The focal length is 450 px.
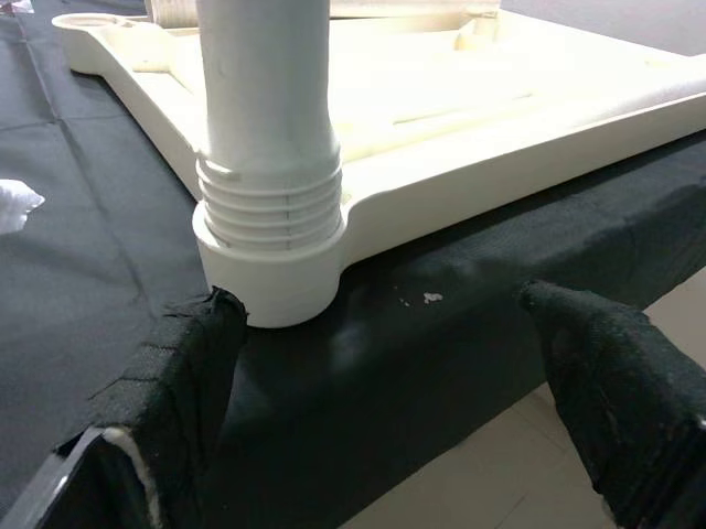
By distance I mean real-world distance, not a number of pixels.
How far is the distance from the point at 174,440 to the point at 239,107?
8.2 centimetres

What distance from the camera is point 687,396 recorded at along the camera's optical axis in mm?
60

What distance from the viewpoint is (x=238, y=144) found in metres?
0.121

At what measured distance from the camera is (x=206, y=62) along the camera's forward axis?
11.5 centimetres

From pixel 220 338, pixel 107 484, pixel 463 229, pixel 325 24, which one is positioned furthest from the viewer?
pixel 463 229

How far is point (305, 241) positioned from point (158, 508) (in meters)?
0.089

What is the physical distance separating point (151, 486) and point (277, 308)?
94 millimetres

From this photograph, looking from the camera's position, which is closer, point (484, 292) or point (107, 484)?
point (107, 484)

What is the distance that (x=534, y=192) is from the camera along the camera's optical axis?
245 millimetres

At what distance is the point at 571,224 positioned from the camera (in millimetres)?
235

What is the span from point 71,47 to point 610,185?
40.8 cm

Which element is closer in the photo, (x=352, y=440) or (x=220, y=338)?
(x=220, y=338)

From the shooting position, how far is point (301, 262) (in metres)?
0.143

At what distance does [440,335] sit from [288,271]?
6.8 cm

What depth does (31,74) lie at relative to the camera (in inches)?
14.47

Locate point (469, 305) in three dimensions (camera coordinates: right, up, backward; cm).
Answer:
(4.7, -1.8, -18.3)

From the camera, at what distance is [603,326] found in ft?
0.251

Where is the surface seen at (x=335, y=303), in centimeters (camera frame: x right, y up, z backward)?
(-0.7, -1.7, -17.4)

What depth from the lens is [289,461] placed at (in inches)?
5.88

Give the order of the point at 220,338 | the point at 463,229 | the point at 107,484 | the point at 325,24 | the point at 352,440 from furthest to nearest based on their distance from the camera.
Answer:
the point at 463,229
the point at 352,440
the point at 325,24
the point at 220,338
the point at 107,484

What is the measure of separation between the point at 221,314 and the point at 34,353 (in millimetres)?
105

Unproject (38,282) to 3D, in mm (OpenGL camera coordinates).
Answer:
(-125, -9, -180)

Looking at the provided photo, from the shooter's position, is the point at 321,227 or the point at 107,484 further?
the point at 321,227
